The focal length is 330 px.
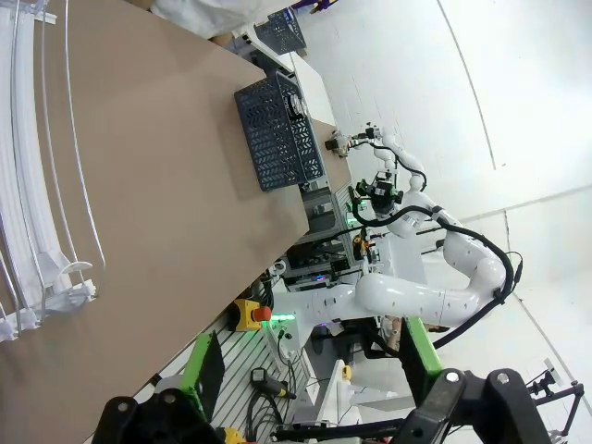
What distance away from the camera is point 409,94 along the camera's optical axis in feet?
11.106

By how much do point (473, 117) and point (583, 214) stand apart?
1723mm

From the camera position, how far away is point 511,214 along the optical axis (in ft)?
10.584

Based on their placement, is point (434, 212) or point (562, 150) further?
point (562, 150)

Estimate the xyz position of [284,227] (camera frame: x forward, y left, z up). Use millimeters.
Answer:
(954, 53, 36)

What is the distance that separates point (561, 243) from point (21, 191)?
4.287 metres

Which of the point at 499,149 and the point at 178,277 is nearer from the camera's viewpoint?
the point at 178,277

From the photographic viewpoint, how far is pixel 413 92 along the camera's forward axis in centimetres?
335.9

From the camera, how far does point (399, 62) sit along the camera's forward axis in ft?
10.938

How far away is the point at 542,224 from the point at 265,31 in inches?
136.70

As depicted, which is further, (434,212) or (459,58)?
(459,58)

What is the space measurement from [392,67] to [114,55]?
3650 mm

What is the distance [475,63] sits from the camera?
3.020 m

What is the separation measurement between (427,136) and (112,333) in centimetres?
368.8

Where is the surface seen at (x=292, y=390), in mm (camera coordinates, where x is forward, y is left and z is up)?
(1055, 34, -513)

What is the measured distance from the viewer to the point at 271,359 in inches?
38.68

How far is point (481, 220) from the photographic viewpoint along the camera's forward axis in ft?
11.077

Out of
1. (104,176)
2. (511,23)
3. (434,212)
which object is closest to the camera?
(104,176)

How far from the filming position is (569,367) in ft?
6.206

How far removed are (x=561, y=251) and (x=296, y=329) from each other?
11.913 feet

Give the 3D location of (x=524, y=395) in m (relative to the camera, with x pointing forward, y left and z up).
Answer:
(0.087, -0.075, -0.053)

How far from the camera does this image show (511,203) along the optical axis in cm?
320.1

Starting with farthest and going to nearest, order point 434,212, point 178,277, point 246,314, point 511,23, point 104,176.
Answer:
1. point 511,23
2. point 434,212
3. point 246,314
4. point 178,277
5. point 104,176
